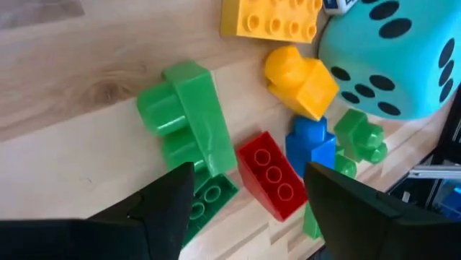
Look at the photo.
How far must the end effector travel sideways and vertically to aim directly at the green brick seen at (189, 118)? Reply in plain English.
3.2 centimeters to the left and 2.1 centimeters up in the gripper's own frame.
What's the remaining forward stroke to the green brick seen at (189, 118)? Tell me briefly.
The green brick seen at (189, 118): 1.9 centimeters.
